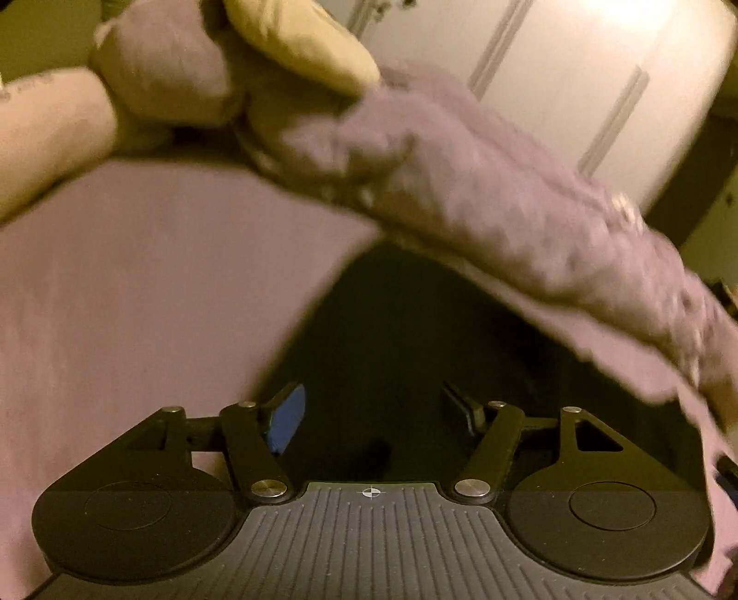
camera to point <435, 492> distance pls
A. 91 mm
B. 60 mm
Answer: B
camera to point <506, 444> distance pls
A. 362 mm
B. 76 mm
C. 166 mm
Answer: B
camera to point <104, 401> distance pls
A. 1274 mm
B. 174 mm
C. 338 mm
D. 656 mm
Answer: B
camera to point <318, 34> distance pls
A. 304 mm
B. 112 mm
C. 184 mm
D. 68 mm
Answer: A
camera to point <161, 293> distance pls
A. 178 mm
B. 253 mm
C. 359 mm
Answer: B
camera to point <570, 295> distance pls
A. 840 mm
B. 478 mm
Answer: B
